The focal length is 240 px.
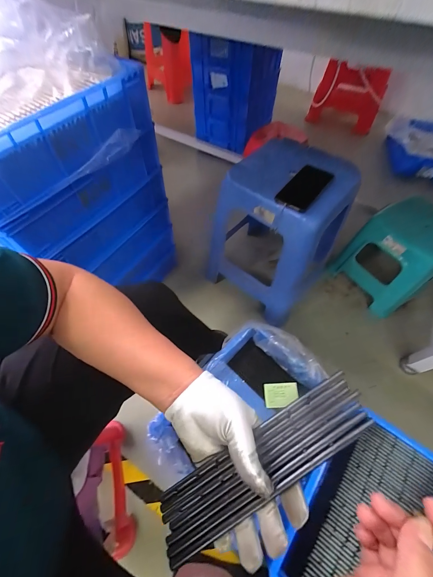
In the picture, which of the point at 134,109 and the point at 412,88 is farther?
the point at 412,88

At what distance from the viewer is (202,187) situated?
1.173 meters

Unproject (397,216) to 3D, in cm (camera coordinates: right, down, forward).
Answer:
(56.2, -22.4, 75.8)

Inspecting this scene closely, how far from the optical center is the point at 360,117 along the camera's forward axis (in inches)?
61.10

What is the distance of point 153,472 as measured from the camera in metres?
0.641

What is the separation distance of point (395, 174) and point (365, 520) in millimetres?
1671

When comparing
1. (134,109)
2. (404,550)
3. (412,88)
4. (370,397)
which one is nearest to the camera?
(404,550)

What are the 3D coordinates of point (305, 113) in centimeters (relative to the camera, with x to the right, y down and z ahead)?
(53.8, -105.7, 147.4)

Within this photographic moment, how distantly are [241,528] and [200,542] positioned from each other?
4.1cm

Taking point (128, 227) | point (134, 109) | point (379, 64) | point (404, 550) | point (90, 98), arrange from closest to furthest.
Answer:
point (404, 550) < point (90, 98) < point (134, 109) < point (128, 227) < point (379, 64)

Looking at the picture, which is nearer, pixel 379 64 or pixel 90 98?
pixel 90 98

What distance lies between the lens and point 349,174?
58.3 cm

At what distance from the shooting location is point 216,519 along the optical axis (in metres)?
0.227

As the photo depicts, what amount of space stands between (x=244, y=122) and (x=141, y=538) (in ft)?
5.006

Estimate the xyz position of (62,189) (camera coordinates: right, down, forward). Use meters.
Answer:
(-0.289, -0.187, 0.460)

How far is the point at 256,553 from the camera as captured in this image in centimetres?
20.4

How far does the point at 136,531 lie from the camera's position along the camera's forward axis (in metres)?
0.569

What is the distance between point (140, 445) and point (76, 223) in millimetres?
593

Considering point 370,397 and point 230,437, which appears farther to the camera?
point 370,397

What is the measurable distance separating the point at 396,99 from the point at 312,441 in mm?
2006

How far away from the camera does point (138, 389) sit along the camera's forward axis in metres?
0.270

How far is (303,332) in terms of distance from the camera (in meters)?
0.923

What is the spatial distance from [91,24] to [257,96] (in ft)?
2.766
